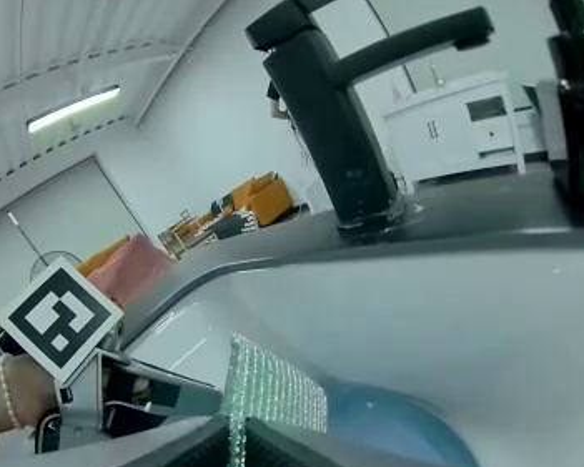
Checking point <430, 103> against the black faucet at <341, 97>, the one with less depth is the black faucet at <341, 97>.
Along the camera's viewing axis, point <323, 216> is 11.5 inches out.
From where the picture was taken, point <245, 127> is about 129.9 inches away.
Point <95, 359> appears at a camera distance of 4.5 inches.
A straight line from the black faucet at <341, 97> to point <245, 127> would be 135.5 inches long.
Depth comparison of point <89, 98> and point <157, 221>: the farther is point <157, 221>.
